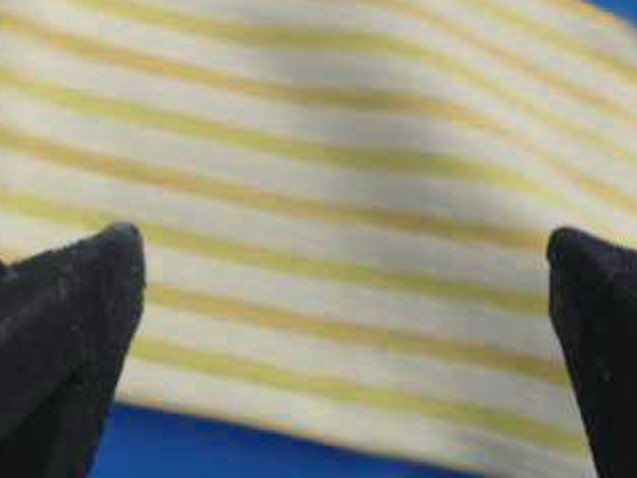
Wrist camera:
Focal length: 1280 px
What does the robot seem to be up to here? Handling a cloth
Estimate how far from the lens the rectangular thin yellow-and-white checked towel at (x=177, y=123) is. 29.4 centimetres
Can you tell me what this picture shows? A white cloth with yellow and orange-tan stripes lies on a blue surface, between the dark fingers of a gripper.
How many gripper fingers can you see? There are two gripper fingers in view.
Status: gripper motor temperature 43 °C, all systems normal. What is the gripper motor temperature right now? The gripper motor temperature is 43 °C.
